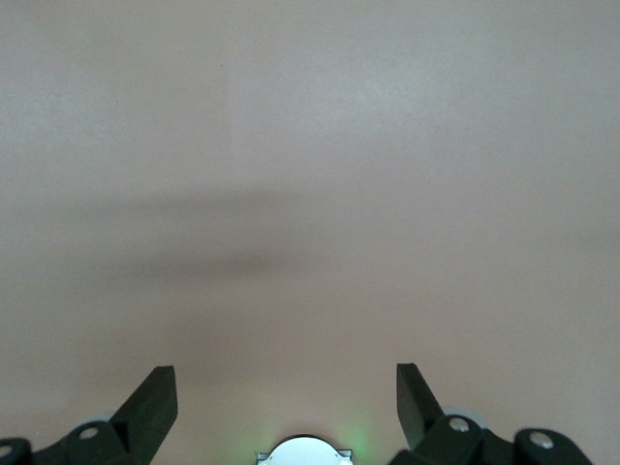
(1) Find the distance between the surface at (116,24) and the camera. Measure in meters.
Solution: 0.535 meters
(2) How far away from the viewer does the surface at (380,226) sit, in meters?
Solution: 0.611 meters
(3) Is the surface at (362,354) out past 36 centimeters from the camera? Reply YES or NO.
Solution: YES
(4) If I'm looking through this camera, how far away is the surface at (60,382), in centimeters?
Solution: 67.2 centimeters
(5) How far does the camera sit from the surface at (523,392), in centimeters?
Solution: 68.9 centimeters
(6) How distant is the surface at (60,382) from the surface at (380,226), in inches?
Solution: 25.0 inches
